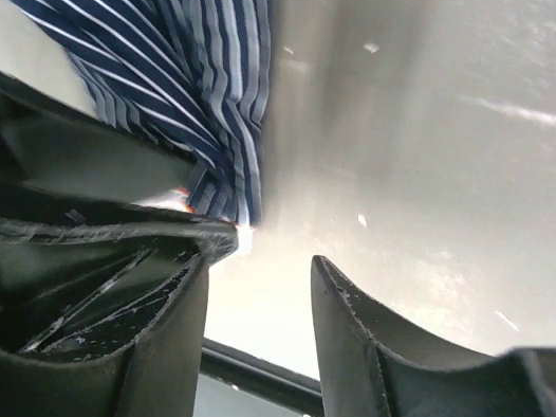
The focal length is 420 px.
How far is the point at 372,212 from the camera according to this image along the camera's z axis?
0.585ft

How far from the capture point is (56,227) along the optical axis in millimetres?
98

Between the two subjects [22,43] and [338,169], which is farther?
[22,43]

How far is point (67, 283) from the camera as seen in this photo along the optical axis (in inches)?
4.71

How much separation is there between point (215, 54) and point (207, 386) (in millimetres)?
239

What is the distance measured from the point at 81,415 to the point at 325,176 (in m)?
0.14

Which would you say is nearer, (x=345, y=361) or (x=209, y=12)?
(x=345, y=361)

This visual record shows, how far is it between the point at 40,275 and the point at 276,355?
170 millimetres

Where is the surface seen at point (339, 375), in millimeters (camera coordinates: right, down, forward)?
(14, 38, 93)

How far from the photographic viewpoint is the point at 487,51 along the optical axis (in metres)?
0.13

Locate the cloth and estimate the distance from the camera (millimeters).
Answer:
(186,56), 151 millimeters

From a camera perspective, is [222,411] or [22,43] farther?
[222,411]

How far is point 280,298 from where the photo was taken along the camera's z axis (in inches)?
8.88

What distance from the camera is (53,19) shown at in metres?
0.14

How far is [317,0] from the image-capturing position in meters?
0.14

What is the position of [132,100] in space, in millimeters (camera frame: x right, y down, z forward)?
(-54, -40, 152)

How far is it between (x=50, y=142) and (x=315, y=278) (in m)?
0.10

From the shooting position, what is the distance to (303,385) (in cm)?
26.7
